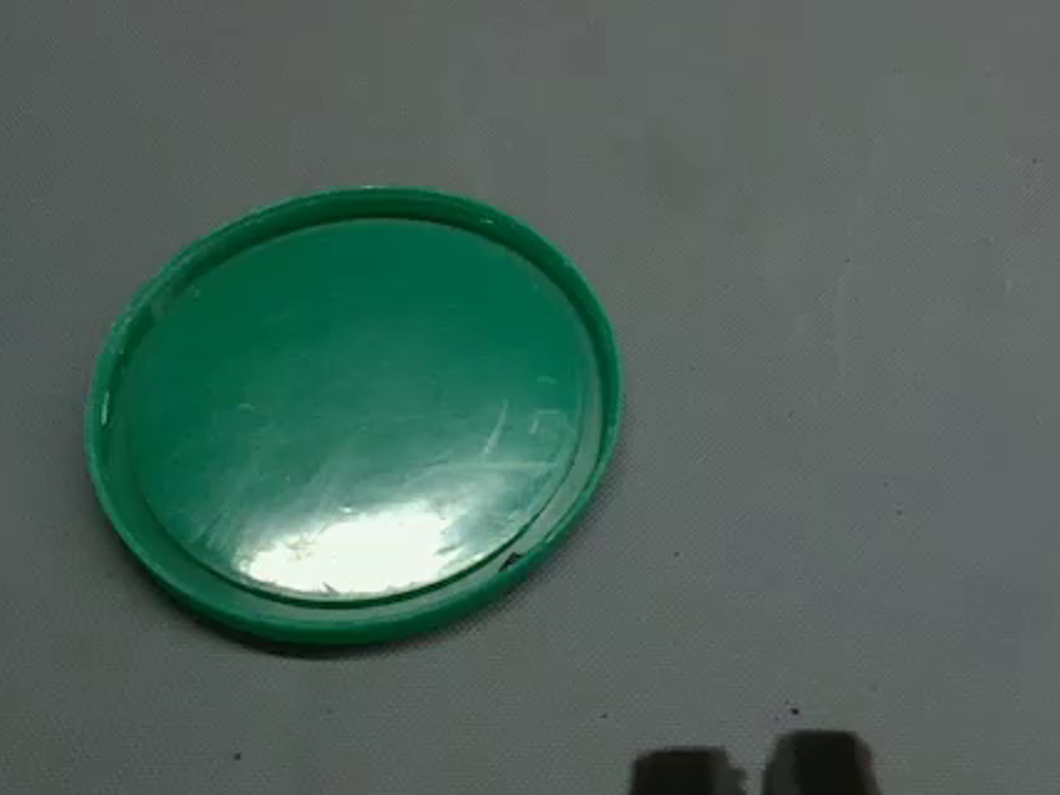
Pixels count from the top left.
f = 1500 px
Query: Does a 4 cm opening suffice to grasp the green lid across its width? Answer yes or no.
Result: No
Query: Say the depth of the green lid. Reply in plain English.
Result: Roughly 24.8 cm from the viewpoint.
